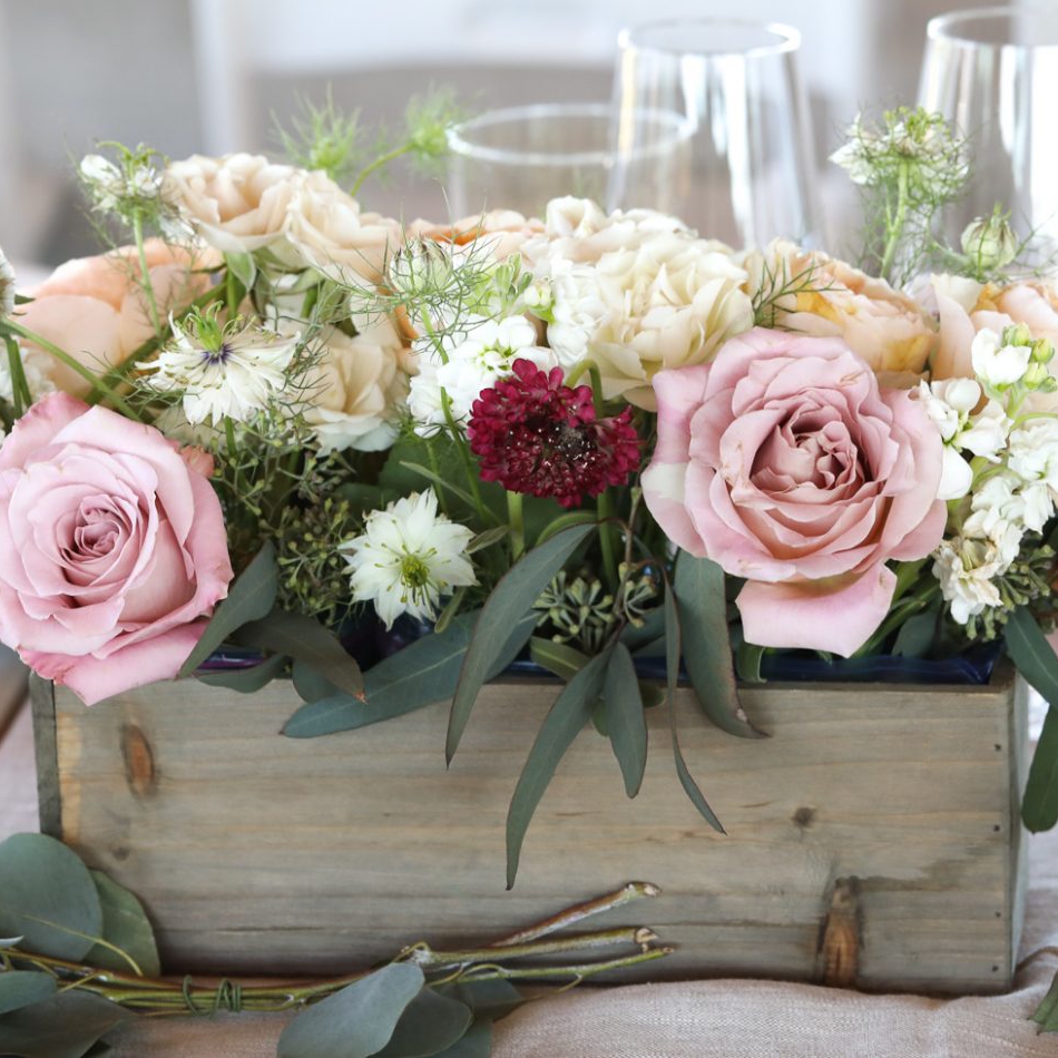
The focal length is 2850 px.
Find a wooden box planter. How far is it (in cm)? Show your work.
Pixel: (425, 838)
Edge pixels: (40, 809), (1017, 844)
Size in the image = √((1017 − 40)² + (844 − 809)²) = 978 px
Actual size ≈ 28.0 cm
Depth = focal length × actual size ÷ size in the image = 2850 × 28.0 ÷ 978 = 81.6 cm
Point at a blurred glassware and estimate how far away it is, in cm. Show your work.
Pixel: (554, 155)
Edge pixels: (449, 169), (695, 128)
Size in the image = √((695 − 449)² + (169 − 128)²) = 249 px
Actual size ≈ 9.6 cm
Depth = focal length × actual size ÷ size in the image = 2850 × 9.6 ÷ 249 = 109.9 cm
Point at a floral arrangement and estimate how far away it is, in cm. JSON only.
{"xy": [574, 453], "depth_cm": 74.1}
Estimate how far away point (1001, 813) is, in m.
0.80
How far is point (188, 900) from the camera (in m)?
0.83
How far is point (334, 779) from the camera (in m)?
0.82
